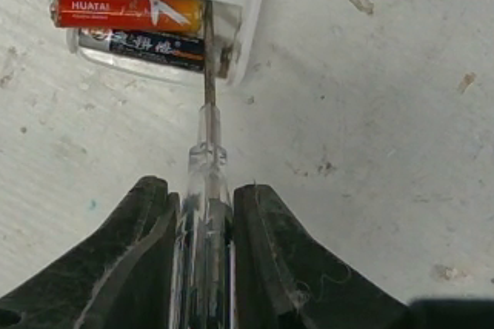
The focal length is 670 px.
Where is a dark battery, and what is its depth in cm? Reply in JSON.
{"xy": [165, 49], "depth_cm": 19.7}
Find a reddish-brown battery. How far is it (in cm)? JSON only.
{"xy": [79, 8], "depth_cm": 18.6}
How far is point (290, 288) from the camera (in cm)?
8.3
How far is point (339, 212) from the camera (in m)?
0.223
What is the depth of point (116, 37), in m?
0.196
